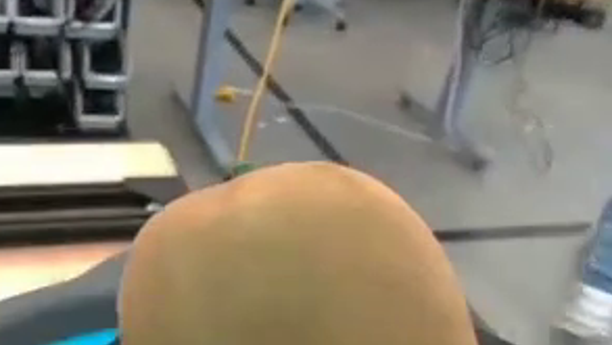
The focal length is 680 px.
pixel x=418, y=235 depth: 0.1 metres
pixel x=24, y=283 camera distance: 0.5 metres
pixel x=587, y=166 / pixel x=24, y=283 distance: 3.0 metres
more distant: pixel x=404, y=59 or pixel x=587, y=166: pixel x=404, y=59
